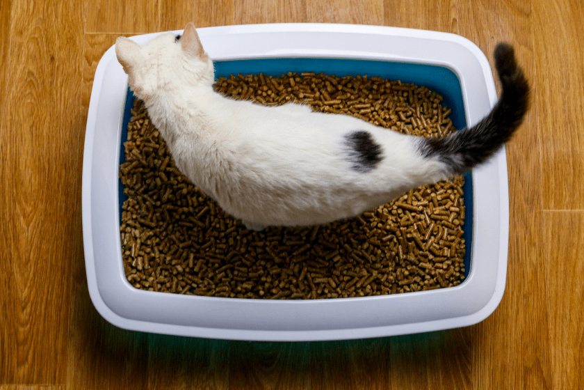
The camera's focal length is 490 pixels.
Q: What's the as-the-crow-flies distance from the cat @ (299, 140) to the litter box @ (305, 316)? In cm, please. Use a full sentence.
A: Between the cat @ (299, 140) and the litter box @ (305, 316), the distance is 23.3 centimeters.
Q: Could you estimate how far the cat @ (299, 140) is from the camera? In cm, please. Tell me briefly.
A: The depth of the cat @ (299, 140) is 48.4 centimeters.
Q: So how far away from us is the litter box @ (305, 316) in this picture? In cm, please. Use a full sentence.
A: The z-distance from the camera to the litter box @ (305, 316) is 59.7 centimeters.
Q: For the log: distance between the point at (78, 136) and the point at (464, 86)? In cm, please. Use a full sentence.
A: A straight line from the point at (78, 136) to the point at (464, 86) would be 54.9 centimeters long.
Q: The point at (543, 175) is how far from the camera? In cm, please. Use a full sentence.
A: The distance from the camera to the point at (543, 175) is 72.0 centimeters.
